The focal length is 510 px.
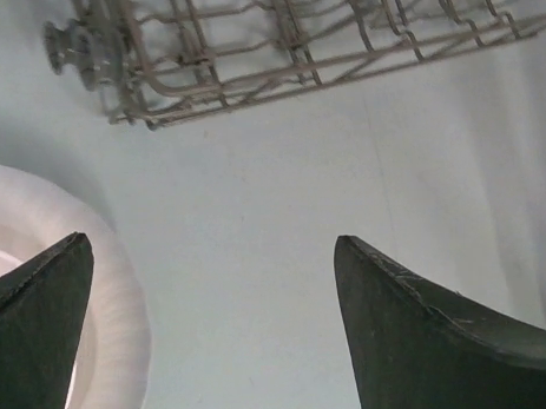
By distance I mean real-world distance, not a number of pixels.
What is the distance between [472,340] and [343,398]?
0.32 metres

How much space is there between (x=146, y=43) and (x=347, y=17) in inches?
7.20

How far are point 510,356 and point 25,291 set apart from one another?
8.4 centimetres

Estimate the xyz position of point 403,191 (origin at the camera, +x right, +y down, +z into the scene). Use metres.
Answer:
(0.107, -0.011, 0.435)

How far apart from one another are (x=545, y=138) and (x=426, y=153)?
0.18 m

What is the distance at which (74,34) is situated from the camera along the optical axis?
8.72 inches

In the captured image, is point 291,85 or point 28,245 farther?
point 291,85

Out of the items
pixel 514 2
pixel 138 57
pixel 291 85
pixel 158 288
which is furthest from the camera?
pixel 514 2

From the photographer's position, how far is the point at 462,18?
50.6 centimetres

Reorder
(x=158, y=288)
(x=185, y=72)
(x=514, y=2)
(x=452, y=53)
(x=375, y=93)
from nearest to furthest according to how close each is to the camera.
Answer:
(x=158, y=288) → (x=185, y=72) → (x=375, y=93) → (x=452, y=53) → (x=514, y=2)

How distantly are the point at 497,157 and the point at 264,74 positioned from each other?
0.940 feet

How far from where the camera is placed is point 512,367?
0.06 metres

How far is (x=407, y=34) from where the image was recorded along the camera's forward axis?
1.506 ft

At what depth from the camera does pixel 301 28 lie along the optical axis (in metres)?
0.39

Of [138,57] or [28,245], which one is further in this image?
[28,245]

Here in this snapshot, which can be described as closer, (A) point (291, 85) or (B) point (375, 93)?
(A) point (291, 85)

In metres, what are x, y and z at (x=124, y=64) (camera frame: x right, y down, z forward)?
(-0.066, -0.062, 0.216)

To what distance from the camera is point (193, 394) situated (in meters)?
0.32

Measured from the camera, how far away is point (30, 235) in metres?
0.25

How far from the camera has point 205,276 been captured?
330 millimetres

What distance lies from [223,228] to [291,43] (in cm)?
15.4

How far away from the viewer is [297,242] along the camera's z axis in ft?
1.22

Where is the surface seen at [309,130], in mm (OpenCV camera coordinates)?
(27, -57, 392)
